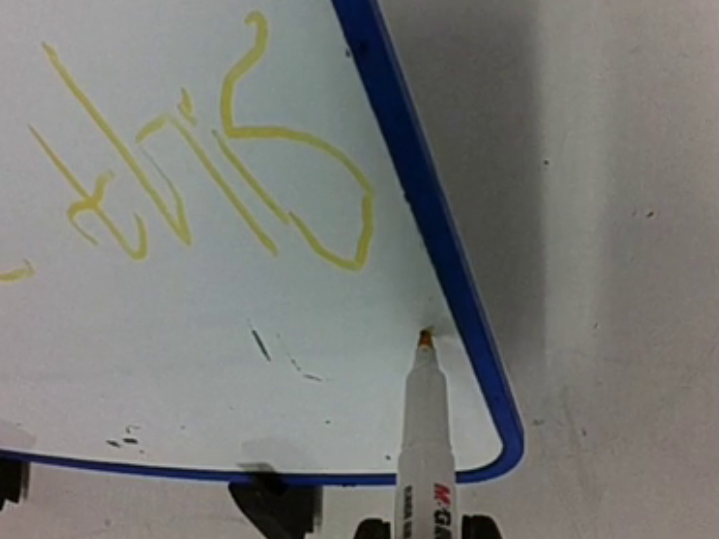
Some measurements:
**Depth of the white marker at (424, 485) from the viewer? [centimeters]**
Depth: 10.6 centimeters.

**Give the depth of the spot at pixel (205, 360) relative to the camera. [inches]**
Roughly 6.8 inches from the viewpoint.

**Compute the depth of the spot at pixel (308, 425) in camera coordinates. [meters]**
It's roughly 0.183 meters from the lens.

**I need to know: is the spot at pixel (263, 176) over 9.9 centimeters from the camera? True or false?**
True.

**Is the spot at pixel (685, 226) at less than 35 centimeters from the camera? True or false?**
True.

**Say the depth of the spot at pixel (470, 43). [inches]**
10.1 inches from the camera.

